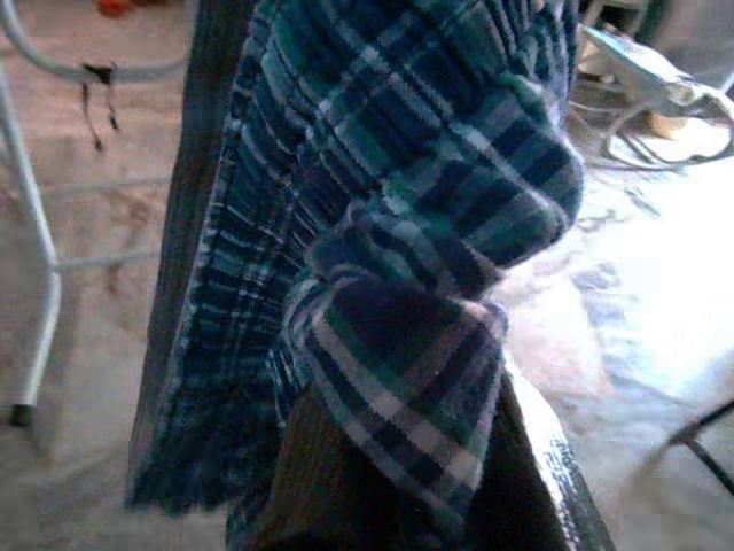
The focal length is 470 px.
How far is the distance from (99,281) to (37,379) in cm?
23.0

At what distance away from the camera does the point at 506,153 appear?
6.6 cm

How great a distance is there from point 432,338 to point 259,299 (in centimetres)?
5.7

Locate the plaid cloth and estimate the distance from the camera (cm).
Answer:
[391,287], 6.0 cm

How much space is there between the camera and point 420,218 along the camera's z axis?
0.066 m

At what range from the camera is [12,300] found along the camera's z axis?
86.7cm

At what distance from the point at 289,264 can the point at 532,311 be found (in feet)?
3.409

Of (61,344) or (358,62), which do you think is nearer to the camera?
(358,62)

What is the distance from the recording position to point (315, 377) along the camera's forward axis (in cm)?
6.1

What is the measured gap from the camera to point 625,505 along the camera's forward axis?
796mm

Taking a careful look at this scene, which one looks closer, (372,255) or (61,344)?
(372,255)

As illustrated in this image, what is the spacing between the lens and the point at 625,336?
3.446 feet

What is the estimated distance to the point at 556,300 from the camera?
43.09 inches

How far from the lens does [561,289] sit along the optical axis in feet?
3.681

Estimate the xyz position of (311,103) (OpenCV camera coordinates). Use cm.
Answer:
(-0.9, -2.6, 7.4)

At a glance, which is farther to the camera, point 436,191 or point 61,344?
point 61,344

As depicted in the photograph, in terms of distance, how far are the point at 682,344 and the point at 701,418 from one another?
0.853 ft

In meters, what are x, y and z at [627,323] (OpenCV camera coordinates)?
(0.604, 0.123, 1.080)
